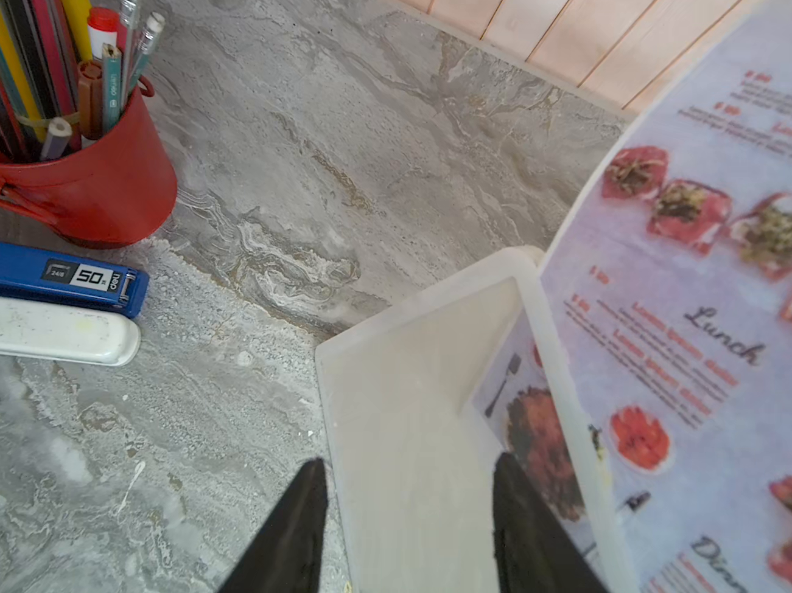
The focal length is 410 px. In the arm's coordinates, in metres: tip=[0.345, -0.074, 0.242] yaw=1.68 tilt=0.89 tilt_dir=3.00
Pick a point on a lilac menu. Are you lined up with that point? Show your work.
Lilac menu: pixel (783, 280)
Where the gripper would land if lowered straight down: (318, 434)
Gap right in the picture: about 0.096 m
Gap up in the picture: about 0.043 m
Picture right, in the arm's axes = (cos(yaw), sin(yaw)) = (cos(1.68), sin(1.68)) = (-0.109, 0.994)
Picture up, in the arm's axes = (-sin(yaw), cos(yaw)) = (-0.994, -0.109)
Move = gap right * picture right + gap up * picture up = 0.096 * (-0.109, 0.994) + 0.043 * (-0.994, -0.109) = (-0.053, 0.091) m
Target = tip + move = (0.345, -0.074) + (-0.053, 0.091) = (0.292, 0.017) m
Distance to move = sqrt((-0.053)^2 + 0.091^2) = 0.105 m
Lined up (within 0.02 m)? 0.105 >= 0.02, so no
